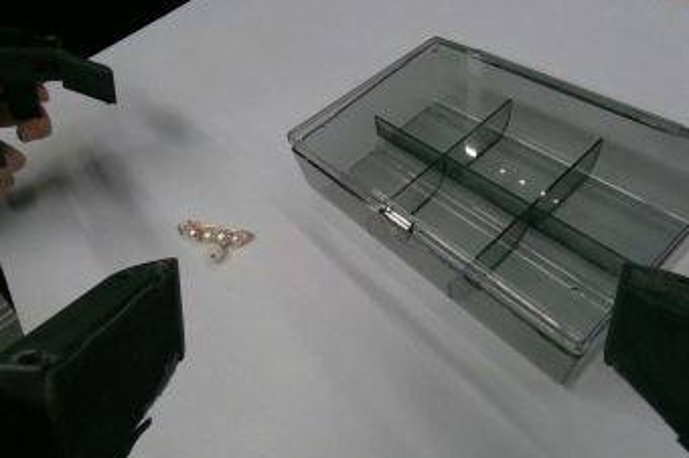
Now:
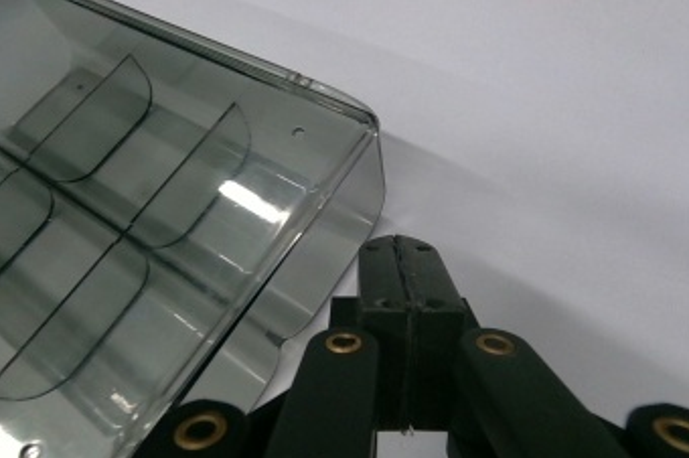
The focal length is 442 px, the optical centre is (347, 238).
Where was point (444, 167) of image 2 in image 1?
out of view
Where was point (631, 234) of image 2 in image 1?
out of view
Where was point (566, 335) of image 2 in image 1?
out of view
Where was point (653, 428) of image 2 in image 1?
on the gripper
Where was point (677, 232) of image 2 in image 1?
out of view
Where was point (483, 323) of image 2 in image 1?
out of view
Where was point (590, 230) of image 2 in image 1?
out of view
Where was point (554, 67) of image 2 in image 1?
out of view
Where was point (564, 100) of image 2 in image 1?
out of view
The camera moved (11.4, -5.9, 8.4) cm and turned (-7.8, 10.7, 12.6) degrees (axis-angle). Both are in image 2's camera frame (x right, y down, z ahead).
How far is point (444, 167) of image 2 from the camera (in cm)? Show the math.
In image 1: out of view, so can't triangulate
Estimated depth ≈ 16.2 cm
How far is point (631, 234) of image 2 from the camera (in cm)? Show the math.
In image 1: out of view, so can't triangulate
Estimated depth ≈ 13.9 cm
